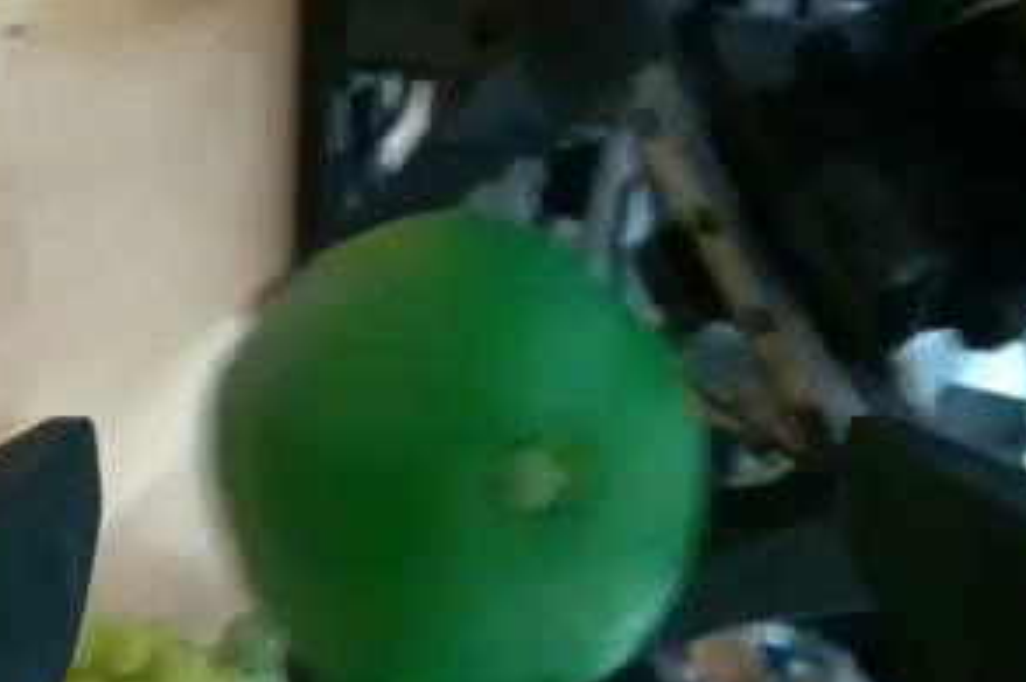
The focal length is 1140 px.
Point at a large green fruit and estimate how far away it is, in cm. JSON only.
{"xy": [460, 438], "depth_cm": 12.3}
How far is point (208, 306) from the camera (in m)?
0.485
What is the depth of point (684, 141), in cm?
19.0
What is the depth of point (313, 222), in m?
0.552
